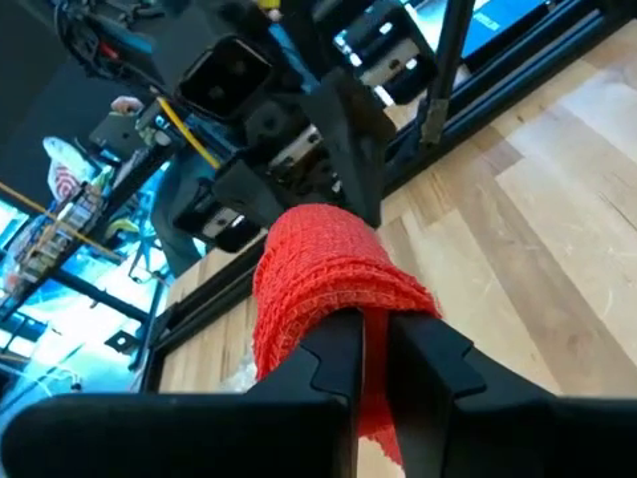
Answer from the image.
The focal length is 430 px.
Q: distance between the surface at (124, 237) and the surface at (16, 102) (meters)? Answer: 1.15 m
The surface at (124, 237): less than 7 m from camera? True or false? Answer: True
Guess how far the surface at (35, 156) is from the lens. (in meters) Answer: 3.15 m
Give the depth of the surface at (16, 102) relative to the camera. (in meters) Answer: 2.96 m
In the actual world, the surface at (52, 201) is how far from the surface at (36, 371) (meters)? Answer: 1.75 m
